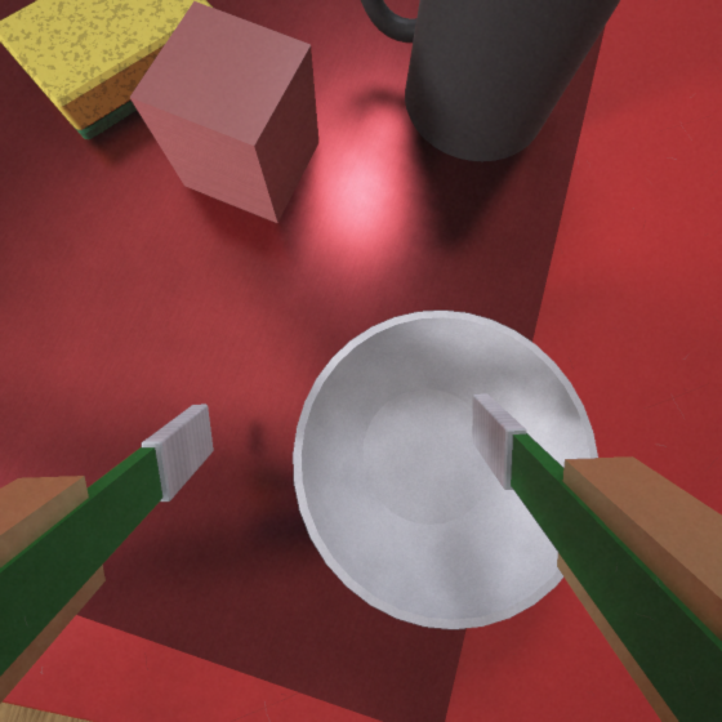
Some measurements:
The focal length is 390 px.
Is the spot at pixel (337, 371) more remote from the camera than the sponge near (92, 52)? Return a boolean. false
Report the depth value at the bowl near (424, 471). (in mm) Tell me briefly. From the lens, the bowl near (424, 471) is about 181 millimetres away.
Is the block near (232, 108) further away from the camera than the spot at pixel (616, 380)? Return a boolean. false
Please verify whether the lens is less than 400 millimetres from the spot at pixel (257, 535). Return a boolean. true
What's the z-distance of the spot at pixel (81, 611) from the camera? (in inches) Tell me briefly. The range from the camera to the spot at pixel (81, 611) is 6.6 inches.
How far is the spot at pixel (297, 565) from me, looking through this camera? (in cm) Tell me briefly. The estimated depth of the spot at pixel (297, 565) from the camera is 17.5 centimetres.
